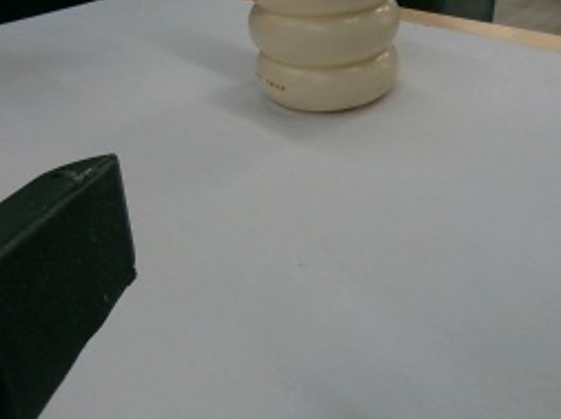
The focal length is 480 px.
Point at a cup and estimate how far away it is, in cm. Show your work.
Location: (324, 18)
Edges: (249, 22), (398, 22)
Size in the image = 398 - 249 = 149 px
True size ≈ 9.5 cm
Depth = focal length * true size / size in the image = 480 * 9.5 / 149 = 30.6 cm
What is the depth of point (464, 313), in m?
0.185
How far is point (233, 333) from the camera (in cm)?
18.3
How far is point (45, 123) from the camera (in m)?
0.337
